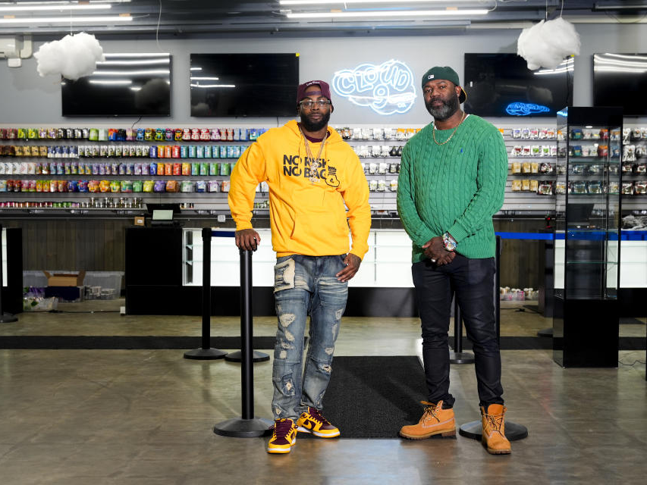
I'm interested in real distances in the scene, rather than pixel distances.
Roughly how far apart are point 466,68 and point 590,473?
27.0 feet

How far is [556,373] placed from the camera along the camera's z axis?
16.2ft

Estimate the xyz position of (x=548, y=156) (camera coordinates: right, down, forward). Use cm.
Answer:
(317, -121, 1019)

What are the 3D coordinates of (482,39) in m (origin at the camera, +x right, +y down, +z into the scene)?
(2.30, -2.92, 10.44)

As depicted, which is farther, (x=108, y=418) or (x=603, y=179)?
(x=603, y=179)

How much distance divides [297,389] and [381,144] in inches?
289

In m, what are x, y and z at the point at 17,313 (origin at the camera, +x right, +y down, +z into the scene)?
(-3.39, 0.79, 8.08)

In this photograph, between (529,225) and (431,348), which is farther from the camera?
(529,225)

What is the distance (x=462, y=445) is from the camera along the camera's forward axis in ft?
11.0

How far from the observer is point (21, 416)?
3.86 meters

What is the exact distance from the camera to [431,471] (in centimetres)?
299

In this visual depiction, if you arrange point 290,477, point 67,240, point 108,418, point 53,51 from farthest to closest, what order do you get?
point 67,240, point 53,51, point 108,418, point 290,477

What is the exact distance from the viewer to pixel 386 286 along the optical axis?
7841 mm

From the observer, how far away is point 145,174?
10.5 metres

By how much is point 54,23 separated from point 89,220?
2875 millimetres

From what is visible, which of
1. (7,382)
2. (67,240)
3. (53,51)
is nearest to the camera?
(7,382)

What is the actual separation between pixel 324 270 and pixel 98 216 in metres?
7.54

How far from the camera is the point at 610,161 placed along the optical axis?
516cm

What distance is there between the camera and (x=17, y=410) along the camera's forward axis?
3987mm

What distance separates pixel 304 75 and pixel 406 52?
151 centimetres

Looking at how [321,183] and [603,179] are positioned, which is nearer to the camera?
[321,183]

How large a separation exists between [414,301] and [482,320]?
466 cm

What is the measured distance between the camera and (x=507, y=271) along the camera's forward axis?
9.67 meters
